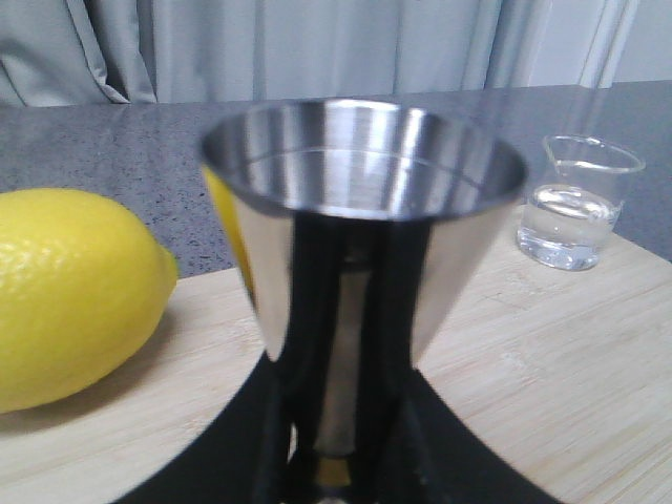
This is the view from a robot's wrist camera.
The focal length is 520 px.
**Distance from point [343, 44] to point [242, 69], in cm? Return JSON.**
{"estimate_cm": 11.9}

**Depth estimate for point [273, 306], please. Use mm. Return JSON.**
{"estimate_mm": 70}

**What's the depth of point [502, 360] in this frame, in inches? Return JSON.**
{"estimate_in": 8.4}

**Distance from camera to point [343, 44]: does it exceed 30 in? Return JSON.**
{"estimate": false}

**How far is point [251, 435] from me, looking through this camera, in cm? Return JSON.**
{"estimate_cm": 7.1}

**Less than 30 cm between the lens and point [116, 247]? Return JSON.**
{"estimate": true}

